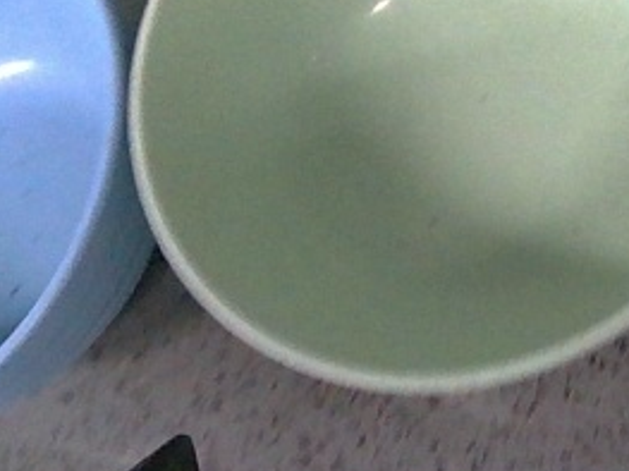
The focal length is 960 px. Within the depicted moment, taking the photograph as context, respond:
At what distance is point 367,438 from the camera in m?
0.226

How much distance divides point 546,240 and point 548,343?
61mm

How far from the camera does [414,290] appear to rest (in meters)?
0.216

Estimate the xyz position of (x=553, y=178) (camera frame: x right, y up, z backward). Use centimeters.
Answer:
(5.7, 1.4, -22.1)

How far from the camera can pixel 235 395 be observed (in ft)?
0.797

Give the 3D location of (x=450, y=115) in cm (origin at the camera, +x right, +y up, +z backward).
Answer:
(3.4, 3.0, -23.4)

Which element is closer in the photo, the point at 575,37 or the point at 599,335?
the point at 599,335

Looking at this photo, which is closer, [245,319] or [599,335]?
[599,335]

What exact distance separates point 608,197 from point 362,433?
80mm

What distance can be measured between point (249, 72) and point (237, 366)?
0.239ft

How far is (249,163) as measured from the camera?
0.222 metres

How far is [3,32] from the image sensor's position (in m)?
0.278

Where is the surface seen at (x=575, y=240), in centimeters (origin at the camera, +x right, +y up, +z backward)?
(6.0, -0.1, -21.5)

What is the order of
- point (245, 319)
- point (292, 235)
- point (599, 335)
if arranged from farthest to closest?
1. point (292, 235)
2. point (245, 319)
3. point (599, 335)

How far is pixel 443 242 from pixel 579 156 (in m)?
0.039

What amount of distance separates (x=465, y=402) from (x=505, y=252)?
0.037 metres

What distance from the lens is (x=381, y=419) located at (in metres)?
0.226

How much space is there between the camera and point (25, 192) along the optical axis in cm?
28.2

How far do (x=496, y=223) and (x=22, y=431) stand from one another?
137mm

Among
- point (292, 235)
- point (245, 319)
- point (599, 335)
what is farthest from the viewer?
point (292, 235)

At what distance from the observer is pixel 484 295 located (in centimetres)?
21.2

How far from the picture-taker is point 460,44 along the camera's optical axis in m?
0.234

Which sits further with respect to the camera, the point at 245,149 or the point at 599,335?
the point at 245,149
